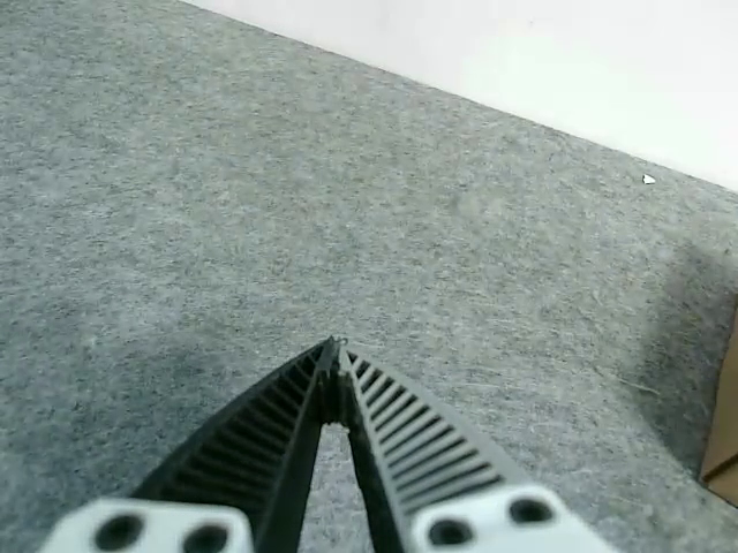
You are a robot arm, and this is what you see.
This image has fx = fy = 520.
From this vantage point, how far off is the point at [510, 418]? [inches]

8.9

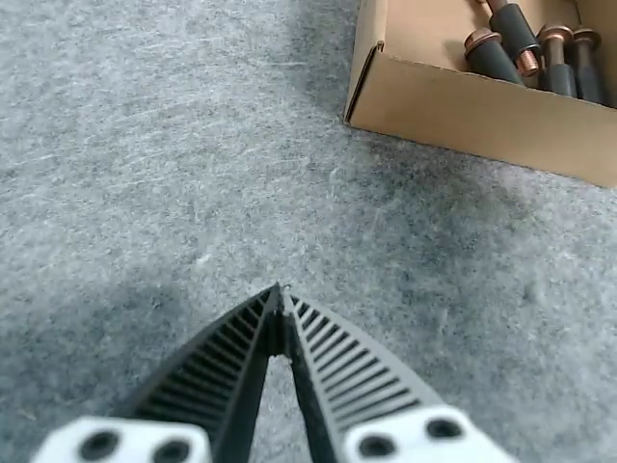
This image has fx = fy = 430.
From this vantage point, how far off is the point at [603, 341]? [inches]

7.3

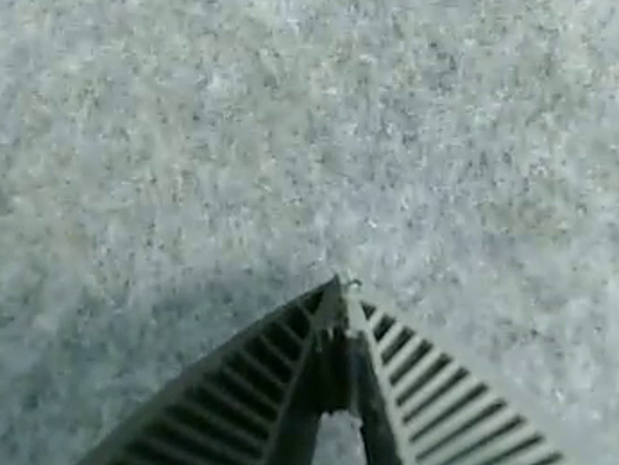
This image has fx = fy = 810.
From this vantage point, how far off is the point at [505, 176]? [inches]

5.3

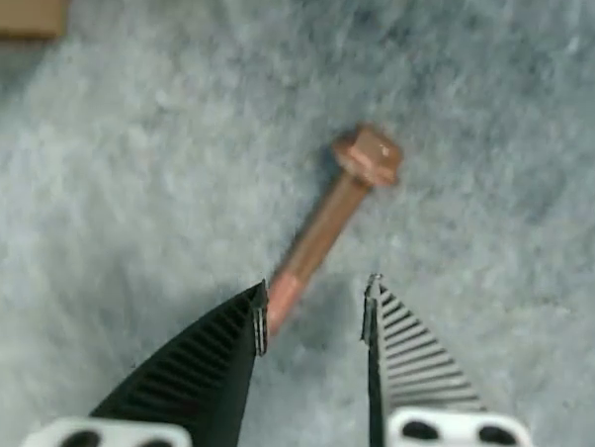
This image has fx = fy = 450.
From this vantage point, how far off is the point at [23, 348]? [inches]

7.0

